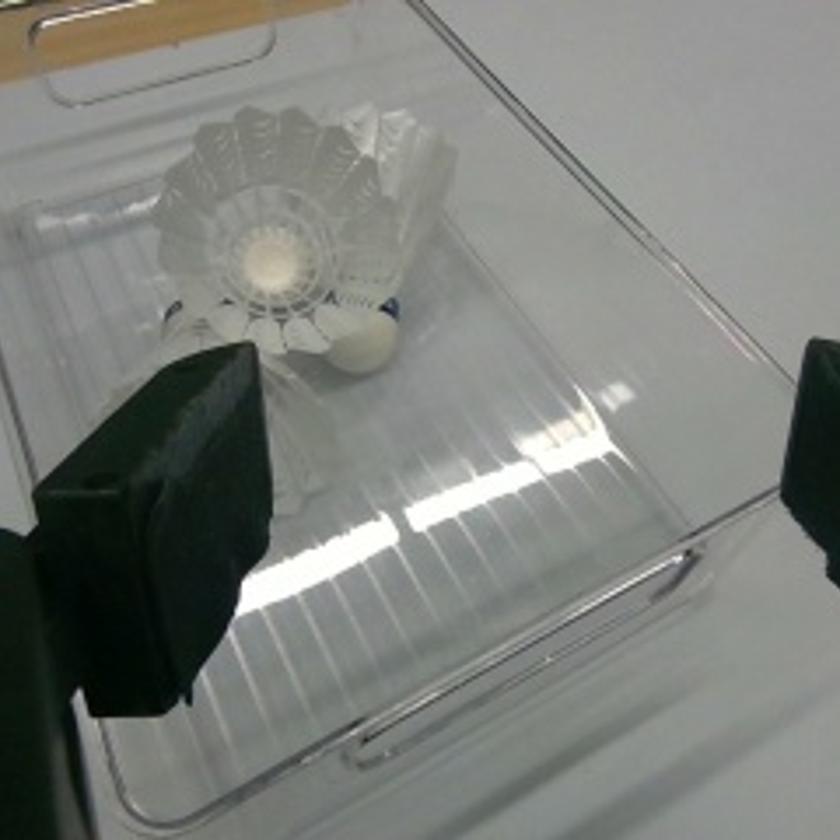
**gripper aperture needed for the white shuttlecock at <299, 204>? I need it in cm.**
~8.7cm

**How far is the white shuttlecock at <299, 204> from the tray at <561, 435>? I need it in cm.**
~11.2cm

